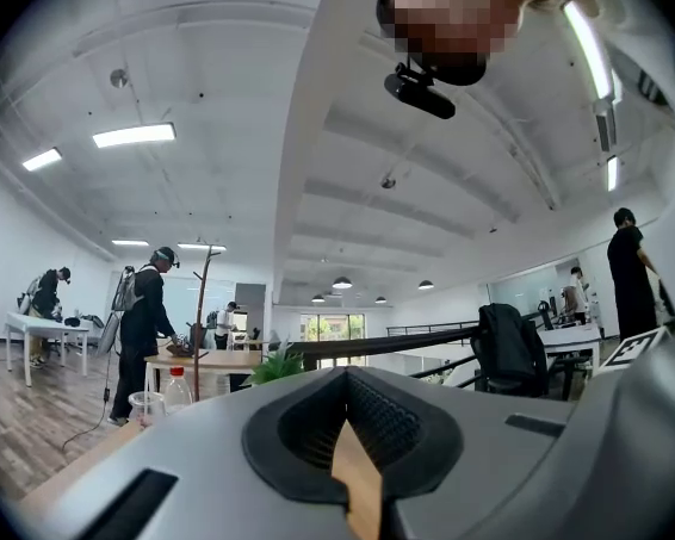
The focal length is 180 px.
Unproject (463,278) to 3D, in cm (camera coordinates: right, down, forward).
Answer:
(435.4, 24.1, 543.2)

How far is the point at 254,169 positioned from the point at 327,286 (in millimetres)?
4617

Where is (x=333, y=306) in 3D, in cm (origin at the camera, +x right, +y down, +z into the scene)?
(-15.6, 133.1, 636.8)

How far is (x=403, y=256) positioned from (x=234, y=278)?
17.112 ft

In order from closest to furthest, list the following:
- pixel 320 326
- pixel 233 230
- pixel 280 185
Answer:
pixel 280 185 → pixel 233 230 → pixel 320 326

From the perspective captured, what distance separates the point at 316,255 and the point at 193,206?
343.1 centimetres

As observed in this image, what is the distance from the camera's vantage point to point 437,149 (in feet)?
7.559

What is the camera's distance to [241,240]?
15.284 ft

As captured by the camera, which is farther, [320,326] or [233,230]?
[320,326]

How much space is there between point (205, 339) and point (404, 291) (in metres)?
6.738

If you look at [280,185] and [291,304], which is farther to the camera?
[291,304]

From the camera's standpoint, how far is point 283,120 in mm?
1935

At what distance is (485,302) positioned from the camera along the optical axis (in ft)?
16.996

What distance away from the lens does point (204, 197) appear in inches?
119.59

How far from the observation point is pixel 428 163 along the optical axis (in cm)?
250.8

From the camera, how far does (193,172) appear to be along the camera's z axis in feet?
7.972

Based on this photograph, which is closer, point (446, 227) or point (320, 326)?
point (446, 227)

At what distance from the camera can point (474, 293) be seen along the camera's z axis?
5.427 m

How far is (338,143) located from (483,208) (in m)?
3.790

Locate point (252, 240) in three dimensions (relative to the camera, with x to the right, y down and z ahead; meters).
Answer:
(-2.340, -0.836, 4.706)

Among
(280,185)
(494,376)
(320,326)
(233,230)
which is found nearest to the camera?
(494,376)

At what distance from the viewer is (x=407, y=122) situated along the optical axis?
1946 mm

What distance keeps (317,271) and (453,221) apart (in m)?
4.489
